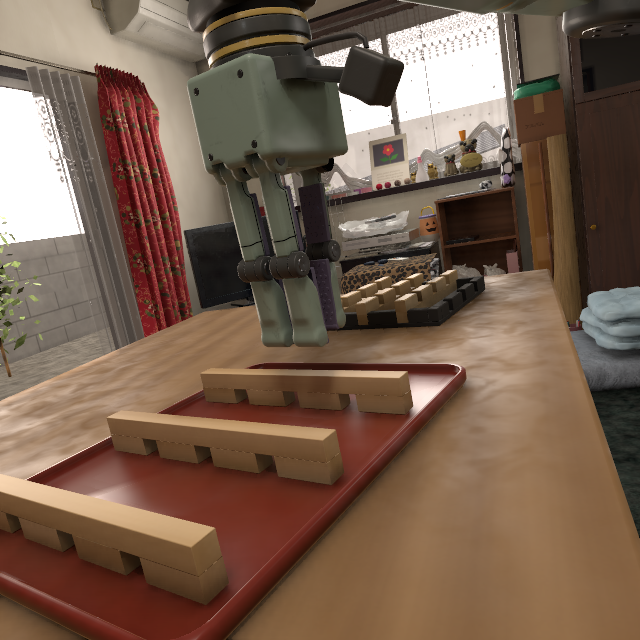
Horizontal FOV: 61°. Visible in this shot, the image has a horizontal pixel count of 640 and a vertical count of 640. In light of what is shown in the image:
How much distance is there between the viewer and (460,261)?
137.74 inches

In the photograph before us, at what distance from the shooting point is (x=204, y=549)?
19.1 centimetres

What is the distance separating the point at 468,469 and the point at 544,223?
9.649 feet

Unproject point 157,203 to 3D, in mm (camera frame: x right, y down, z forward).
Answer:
(-890, -638, 2974)

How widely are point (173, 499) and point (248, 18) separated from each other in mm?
255

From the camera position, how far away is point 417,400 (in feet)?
1.135

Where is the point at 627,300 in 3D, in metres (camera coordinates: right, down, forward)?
(1.289, -0.082, 2.278)

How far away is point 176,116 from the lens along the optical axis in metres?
3.509

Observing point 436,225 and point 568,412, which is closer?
point 568,412

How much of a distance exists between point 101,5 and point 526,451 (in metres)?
3.455

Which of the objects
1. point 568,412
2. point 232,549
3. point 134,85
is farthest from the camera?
point 134,85

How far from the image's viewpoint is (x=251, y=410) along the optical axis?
1.264 ft

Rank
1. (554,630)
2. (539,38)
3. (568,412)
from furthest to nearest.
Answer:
(539,38) > (568,412) > (554,630)

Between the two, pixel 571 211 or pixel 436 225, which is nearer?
pixel 571 211

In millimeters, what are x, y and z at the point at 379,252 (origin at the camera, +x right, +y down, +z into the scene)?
(366, -415, 3340)

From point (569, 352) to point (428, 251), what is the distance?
283.0 cm

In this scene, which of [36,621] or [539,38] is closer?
[36,621]

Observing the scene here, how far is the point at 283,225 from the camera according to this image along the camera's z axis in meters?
0.308

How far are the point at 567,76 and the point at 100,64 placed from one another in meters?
2.427

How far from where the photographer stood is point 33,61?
93.35 inches

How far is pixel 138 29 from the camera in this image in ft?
9.951

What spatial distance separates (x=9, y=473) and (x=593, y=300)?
8.168 feet

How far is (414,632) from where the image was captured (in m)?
0.168
